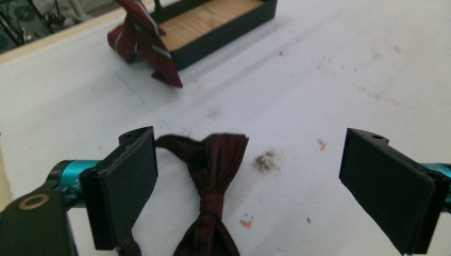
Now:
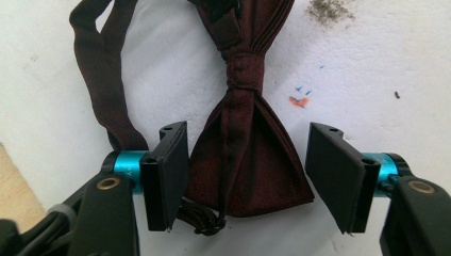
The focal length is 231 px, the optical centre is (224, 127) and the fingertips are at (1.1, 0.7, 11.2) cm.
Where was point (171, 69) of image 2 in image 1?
[165, 199]
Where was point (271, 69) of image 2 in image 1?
[229, 201]
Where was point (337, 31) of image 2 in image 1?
[270, 178]
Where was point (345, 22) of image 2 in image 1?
[274, 172]
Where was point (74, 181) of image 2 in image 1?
out of view
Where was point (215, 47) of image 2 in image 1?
[194, 185]
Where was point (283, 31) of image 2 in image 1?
[237, 177]
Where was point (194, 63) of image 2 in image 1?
[180, 195]
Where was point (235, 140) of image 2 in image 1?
[201, 249]
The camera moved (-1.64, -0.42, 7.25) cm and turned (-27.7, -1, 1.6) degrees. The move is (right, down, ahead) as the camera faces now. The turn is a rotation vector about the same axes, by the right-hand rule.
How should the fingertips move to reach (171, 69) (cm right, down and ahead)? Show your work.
Match in image 1: (165, 199)
Lens distortion: small
With the camera's turn undone = (165, 199) rotated by (27.7, 1, -1.6) degrees = (171, 86)
Parallax in y = 86 − 69 = 17 px
Pixels from centre = 86 − 127 = -41 px
Depth = (focal length × move down − pixels from centre × move ahead) ÷ parallax = (231 × (-0.42) − (-41) × 7.25) ÷ 17 = (-97.02 − (-297.25)) ÷ 17 = 200.23 ÷ 17 = 11.8 cm
Right of the camera = (x − centre x) × depth ÷ focal length = (171 − 224) × 11.8 ÷ 231 = -2.7 cm
Down from the camera = (y − centre y) × depth ÷ focal length = (69 − 127) × 11.8 ÷ 231 = -3.0 cm
From the fingertips = (right, down, depth) − fingertips = (-2.7, -3.0, 11.8) − (1.1, 0.7, 11.2) = (-3.8, -3.7, 0.6) cm
Would closing now pinch that exact spot? no
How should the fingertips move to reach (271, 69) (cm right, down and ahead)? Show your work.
Match in image 1: (229, 201)
Lens distortion: small
With the camera's turn undone = (229, 201) rotated by (27.7, 1, -1.6) degrees = (233, 86)
Parallax in x = 233 − 271 = -38 px
Pixels from centre = 233 − 224 = 9 px
Depth = (focal length × move right − pixels from centre × move ahead) ÷ parallax = (231 × (-1.64) − 9 × 7.25) ÷ (-38) = (-378.84 − 65.25) ÷ (-38) = -444.09 ÷ (-38) = 11.7 cm
Right of the camera = (x − centre x) × depth ÷ focal length = (271 − 224) × 11.7 ÷ 231 = 2.4 cm
Down from the camera = (y − centre y) × depth ÷ focal length = (69 − 127) × 11.7 ÷ 231 = -2.9 cm
From the fingertips = (right, down, depth) − fingertips = (2.4, -2.9, 11.7) − (1.1, 0.7, 11.2) = (1.3, -3.6, 0.5) cm
Would closing now pinch that exact spot? no
